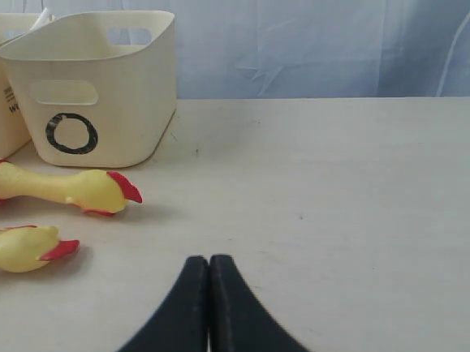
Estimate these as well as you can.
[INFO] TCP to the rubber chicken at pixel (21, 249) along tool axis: 7.9 inches
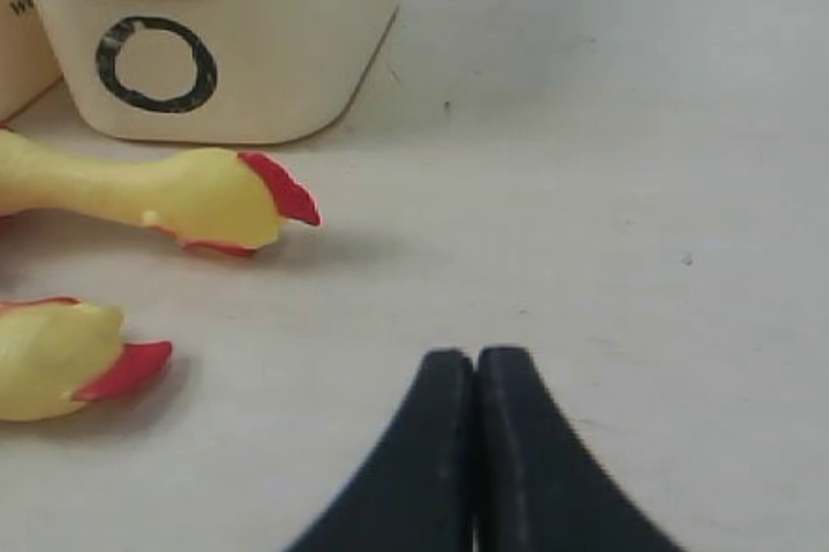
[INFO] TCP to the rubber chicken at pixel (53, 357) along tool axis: 7.8 inches
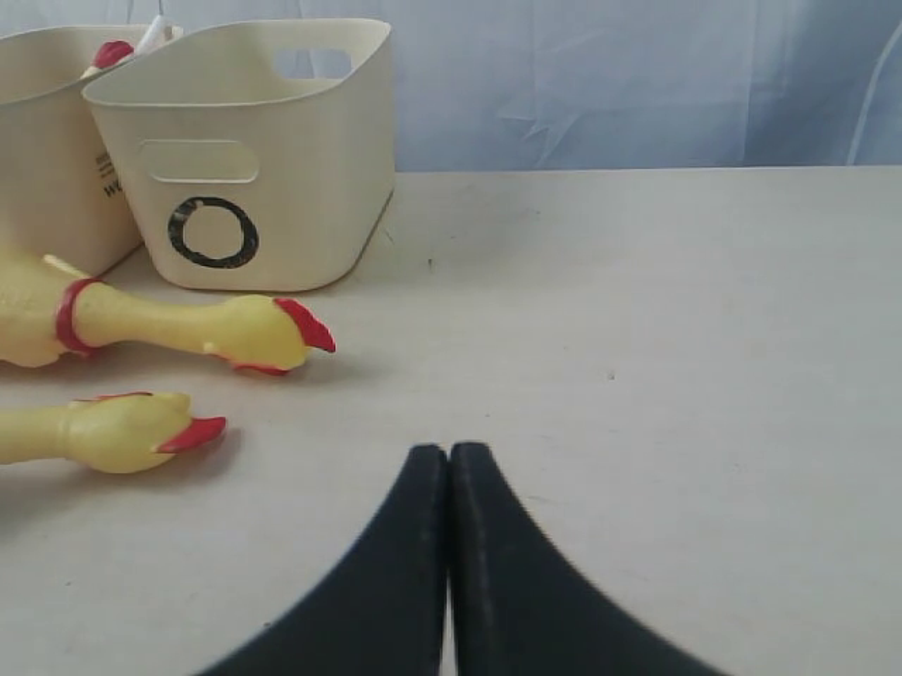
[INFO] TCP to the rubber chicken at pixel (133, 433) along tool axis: 7.9 inches
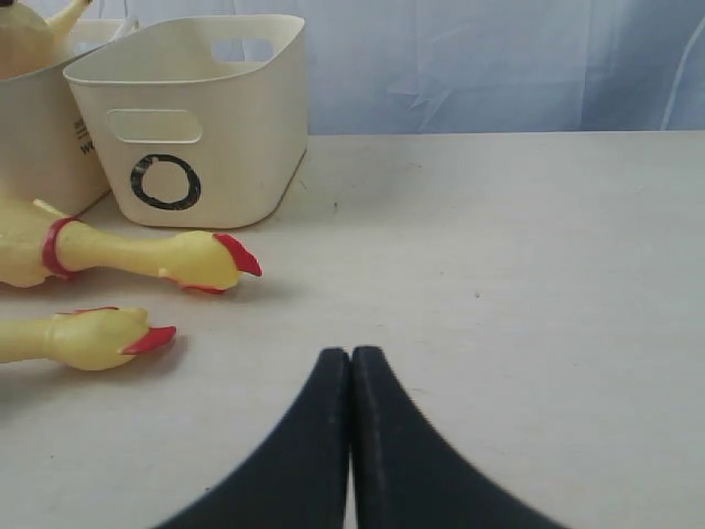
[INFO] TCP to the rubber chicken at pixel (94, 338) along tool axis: 7.9 inches
